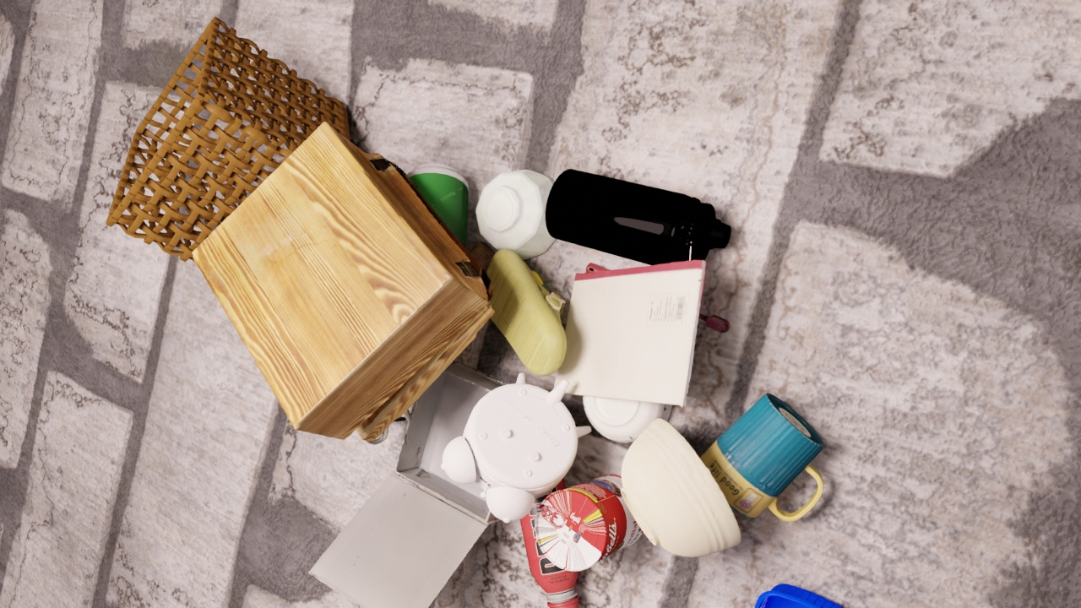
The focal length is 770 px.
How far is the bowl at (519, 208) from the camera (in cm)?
98.1
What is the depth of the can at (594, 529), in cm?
87.6
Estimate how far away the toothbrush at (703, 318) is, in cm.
90.5
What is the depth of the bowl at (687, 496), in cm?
80.8
